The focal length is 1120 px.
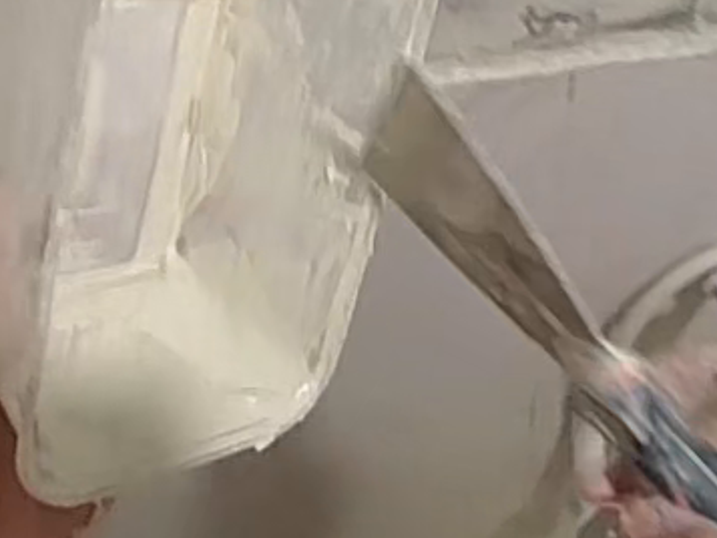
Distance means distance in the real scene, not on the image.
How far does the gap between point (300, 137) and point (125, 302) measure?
0.08 meters

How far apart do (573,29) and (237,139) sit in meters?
0.24

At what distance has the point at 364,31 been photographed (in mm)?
343

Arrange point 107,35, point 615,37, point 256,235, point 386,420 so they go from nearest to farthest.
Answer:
point 107,35
point 256,235
point 615,37
point 386,420

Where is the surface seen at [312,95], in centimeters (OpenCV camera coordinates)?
(-1.4, -5.5, 35.6)

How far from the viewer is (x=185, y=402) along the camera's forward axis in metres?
0.36

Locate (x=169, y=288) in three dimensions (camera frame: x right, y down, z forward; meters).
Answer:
(-0.064, 0.007, 0.387)

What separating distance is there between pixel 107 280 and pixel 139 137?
49mm

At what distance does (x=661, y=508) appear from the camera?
29.2cm

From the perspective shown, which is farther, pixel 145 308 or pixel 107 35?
pixel 145 308

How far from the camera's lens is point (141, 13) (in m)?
0.35

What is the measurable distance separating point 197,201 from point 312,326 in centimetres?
5.9

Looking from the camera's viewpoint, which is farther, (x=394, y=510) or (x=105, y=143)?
(x=394, y=510)

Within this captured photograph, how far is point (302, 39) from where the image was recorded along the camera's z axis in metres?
0.35

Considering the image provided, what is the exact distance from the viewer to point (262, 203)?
37.5cm

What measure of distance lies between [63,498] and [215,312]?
3.82 inches

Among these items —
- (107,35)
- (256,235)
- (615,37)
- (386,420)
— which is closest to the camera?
(107,35)

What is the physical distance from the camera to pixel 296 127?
0.36 m

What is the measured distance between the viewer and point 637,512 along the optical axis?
11.52 inches

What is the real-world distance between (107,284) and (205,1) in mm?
98

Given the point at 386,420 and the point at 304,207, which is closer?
the point at 304,207

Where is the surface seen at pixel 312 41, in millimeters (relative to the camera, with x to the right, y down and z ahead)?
(-14, -71, 352)

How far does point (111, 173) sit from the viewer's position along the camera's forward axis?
1.204ft
